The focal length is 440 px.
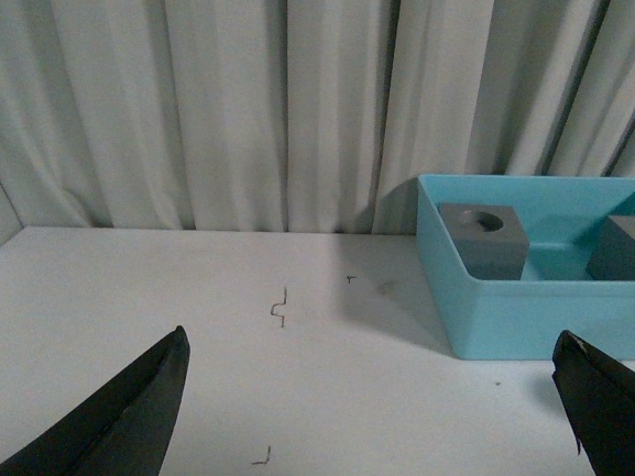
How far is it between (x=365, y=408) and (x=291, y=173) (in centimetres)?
31.3

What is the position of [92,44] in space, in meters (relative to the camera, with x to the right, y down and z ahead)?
(-0.248, -0.214, 0.487)

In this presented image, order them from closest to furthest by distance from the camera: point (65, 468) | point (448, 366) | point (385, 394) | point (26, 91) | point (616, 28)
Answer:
point (65, 468) → point (385, 394) → point (448, 366) → point (616, 28) → point (26, 91)

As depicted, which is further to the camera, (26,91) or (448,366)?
(26,91)

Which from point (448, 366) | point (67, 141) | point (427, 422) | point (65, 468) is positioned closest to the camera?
point (65, 468)

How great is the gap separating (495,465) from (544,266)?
0.314m

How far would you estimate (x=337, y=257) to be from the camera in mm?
591

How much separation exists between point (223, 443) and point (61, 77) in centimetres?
45.9

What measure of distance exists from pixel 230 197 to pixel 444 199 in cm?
28.6

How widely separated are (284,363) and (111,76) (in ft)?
1.239

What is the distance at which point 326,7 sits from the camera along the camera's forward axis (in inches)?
18.00

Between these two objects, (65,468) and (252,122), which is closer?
(65,468)

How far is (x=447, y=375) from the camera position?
16.44 inches

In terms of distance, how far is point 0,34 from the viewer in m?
0.492

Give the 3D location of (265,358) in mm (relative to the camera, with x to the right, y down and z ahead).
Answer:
(-51, 120, 436)

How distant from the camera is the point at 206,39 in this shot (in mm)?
481

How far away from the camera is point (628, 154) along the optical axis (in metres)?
0.569

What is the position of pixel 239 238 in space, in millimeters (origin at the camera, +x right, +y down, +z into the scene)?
(-112, 0, 633)

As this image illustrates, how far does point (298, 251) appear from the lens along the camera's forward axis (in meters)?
0.605

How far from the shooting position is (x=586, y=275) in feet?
1.816

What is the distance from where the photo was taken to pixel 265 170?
579mm

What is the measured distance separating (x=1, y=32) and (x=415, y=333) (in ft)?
1.850

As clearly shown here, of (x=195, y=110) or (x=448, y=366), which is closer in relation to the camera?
(x=448, y=366)
